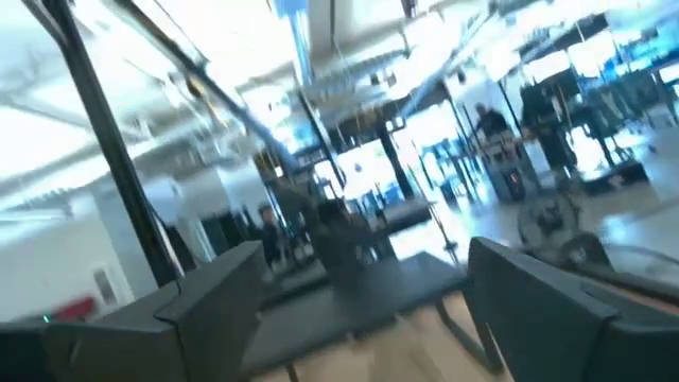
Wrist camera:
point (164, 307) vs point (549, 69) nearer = point (164, 307)
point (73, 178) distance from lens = 4.4 metres
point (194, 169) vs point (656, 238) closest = point (656, 238)
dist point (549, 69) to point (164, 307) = 5.7 metres
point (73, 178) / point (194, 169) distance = 1.5 metres
